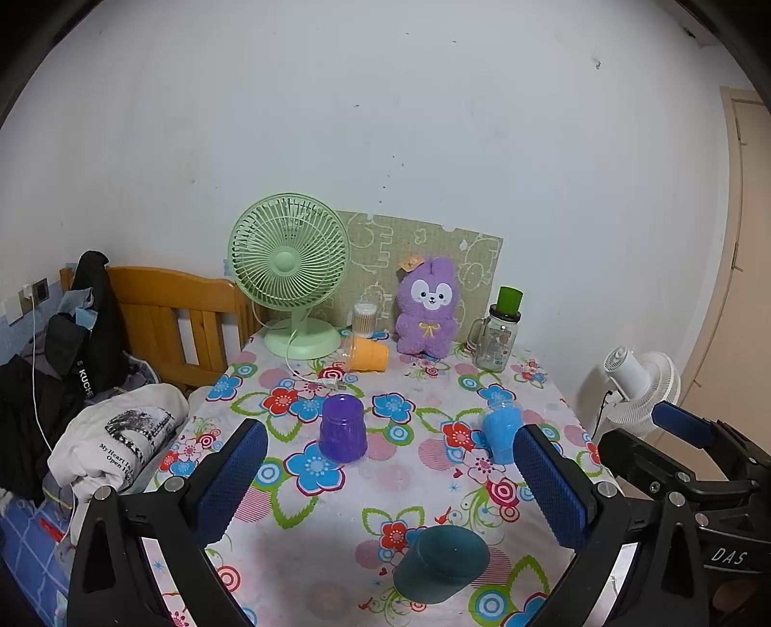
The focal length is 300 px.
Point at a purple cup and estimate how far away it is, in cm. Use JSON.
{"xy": [342, 428], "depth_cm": 34.3}
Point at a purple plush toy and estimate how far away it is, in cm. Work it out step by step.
Pixel: (426, 311)
Edges: (424, 354), (430, 259)
Apparent size = √((430 - 424)² + (354 - 259)²) = 95 px
True size ≈ 21.6 cm
Distance from the camera = focal length · true size / apparent size = 300 · 21.6 / 95 = 68.2 cm
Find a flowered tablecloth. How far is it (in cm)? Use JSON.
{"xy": [308, 521], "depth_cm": 28.3}
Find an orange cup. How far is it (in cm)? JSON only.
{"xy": [368, 355], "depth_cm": 54.9}
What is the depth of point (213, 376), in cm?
76.4
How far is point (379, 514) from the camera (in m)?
0.31
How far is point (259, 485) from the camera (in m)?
0.31
